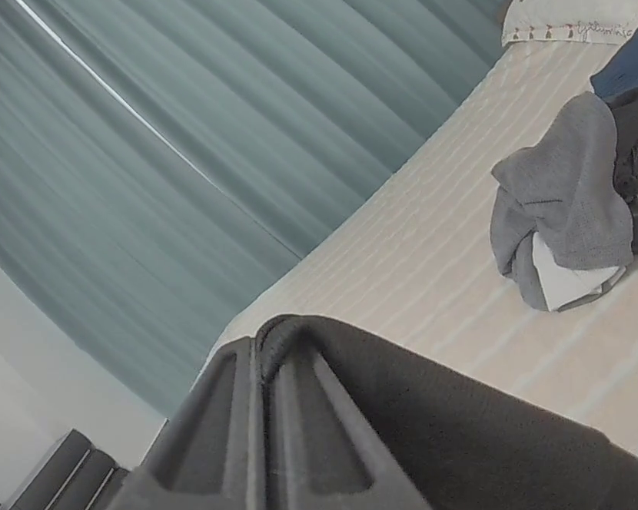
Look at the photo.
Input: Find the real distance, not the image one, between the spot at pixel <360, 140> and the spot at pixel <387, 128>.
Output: 0.12m
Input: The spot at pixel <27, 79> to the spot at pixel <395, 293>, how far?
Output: 2.09m
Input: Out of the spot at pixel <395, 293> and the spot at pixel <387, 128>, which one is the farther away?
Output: the spot at pixel <387, 128>
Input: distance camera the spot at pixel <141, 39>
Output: 1.47m
